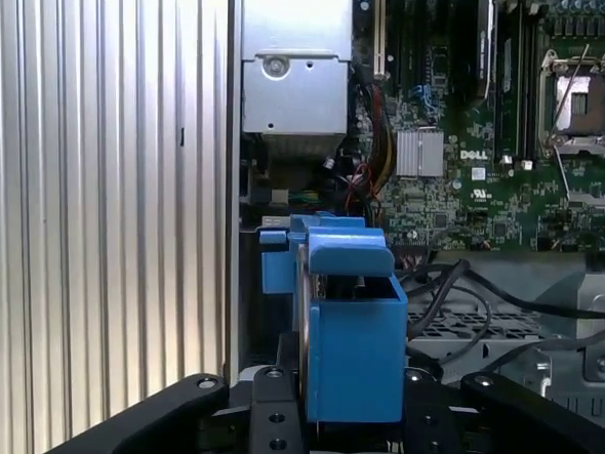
The 3D distance between the spot at (x=432, y=161) and the spot at (x=155, y=126) comes to 27.1 cm.
From where the picture was taken, the spot at (x=479, y=205) is about 40.0 cm away.
The actual distance between the spot at (x=534, y=294) and the spot at (x=480, y=76) is close to 23.0 cm.
A string stretched from the spot at (x=247, y=121) to the spot at (x=479, y=205) would measure 26.4 cm.
